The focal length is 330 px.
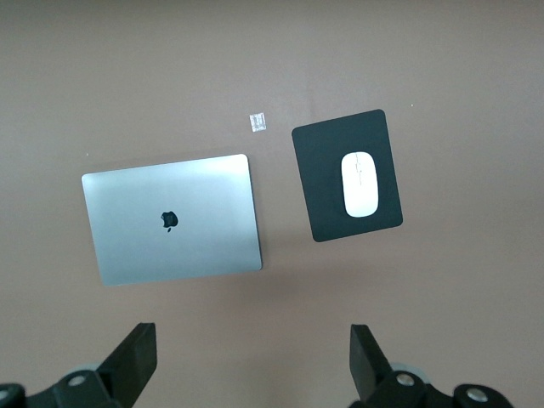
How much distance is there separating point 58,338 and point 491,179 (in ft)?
2.836

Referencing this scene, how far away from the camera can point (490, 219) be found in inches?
22.83

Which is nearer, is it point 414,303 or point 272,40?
point 272,40

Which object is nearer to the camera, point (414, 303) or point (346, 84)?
point (346, 84)

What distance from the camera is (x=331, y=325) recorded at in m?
0.616

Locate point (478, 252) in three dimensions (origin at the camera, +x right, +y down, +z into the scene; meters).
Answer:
(0.366, 0.081, 0.588)

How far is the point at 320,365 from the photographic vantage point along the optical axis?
2.056 ft

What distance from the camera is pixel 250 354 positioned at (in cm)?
62.9

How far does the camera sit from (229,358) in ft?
2.075

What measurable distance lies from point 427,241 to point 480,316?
0.176 m

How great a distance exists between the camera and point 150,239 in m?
0.596

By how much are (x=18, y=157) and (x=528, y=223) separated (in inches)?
36.50

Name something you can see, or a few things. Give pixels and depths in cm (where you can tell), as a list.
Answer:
- closed silver laptop [170, 218]: 58.9 cm
- mouse [359, 183]: 56.6 cm
- small clear scrap [256, 122]

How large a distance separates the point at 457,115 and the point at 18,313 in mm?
896

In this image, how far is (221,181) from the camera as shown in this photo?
1.898ft

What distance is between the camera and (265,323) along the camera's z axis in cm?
62.0

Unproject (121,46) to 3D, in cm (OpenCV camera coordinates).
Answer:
(-26.5, -28.0, 56.6)

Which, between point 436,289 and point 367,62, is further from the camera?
point 436,289
